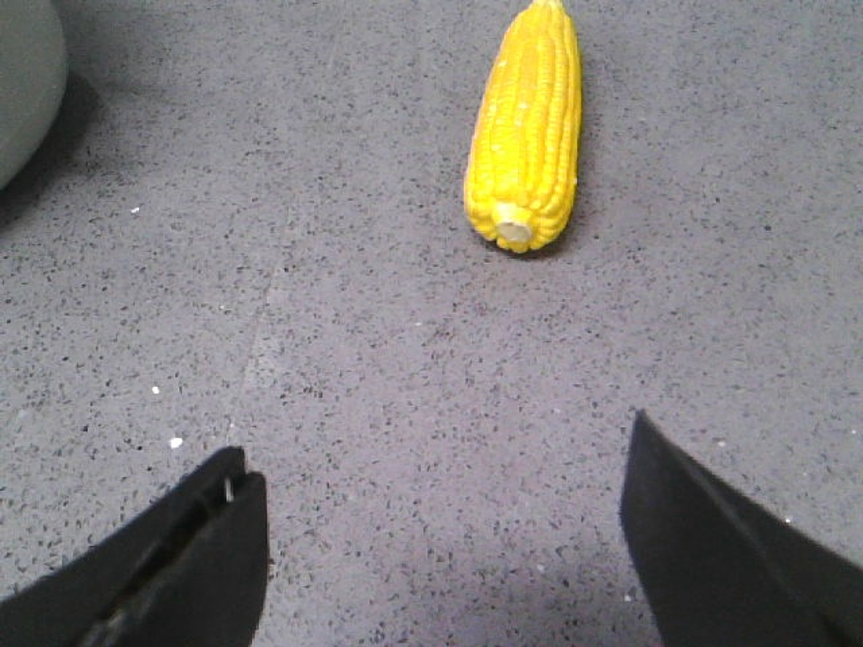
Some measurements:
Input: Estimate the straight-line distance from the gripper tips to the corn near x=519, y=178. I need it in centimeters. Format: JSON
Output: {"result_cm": 19.7}
